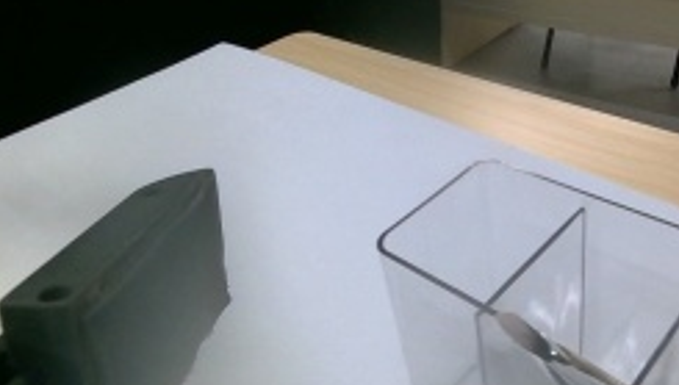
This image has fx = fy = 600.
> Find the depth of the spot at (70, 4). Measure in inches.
I'd estimate 50 in.
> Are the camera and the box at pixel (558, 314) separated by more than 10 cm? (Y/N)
Y
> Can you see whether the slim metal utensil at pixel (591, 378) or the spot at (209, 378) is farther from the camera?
It would be the spot at (209, 378).
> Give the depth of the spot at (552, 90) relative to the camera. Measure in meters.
1.77 m from the camera.
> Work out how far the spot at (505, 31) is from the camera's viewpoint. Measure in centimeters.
That's 217 cm.
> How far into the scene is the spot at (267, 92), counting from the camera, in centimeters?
Its depth is about 55 cm.
